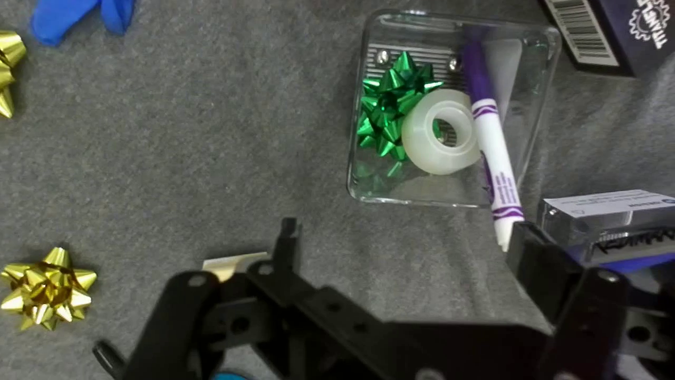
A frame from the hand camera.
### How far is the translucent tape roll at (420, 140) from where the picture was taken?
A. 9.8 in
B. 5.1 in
A

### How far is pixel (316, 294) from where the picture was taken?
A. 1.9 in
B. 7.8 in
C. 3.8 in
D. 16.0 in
C

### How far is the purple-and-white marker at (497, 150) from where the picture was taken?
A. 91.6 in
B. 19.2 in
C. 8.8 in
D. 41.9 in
C

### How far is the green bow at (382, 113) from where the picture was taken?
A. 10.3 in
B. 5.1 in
A

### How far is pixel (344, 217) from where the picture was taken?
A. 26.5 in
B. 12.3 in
B

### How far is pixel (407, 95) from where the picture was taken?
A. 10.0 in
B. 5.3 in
A

